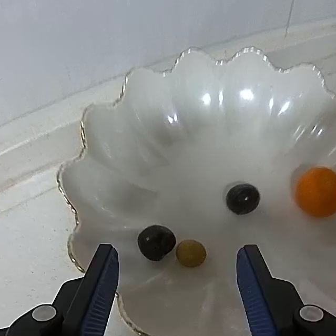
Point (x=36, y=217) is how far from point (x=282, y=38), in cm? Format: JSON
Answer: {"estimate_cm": 34.7}
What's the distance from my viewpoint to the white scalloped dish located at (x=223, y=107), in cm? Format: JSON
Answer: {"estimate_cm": 32.3}
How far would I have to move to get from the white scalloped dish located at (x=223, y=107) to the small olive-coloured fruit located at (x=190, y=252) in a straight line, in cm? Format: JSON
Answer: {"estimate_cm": 15.6}
